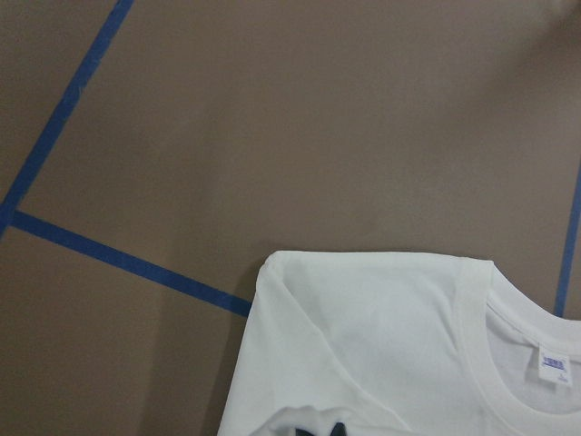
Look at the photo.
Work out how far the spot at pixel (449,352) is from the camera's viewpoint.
0.307 m.
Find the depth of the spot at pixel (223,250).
0.281 m.
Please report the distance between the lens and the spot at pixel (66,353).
0.249 m.
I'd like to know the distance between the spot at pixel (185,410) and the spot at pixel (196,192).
0.138 m.
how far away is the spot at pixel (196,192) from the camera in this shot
0.284 m.
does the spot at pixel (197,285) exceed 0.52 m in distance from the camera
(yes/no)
No.
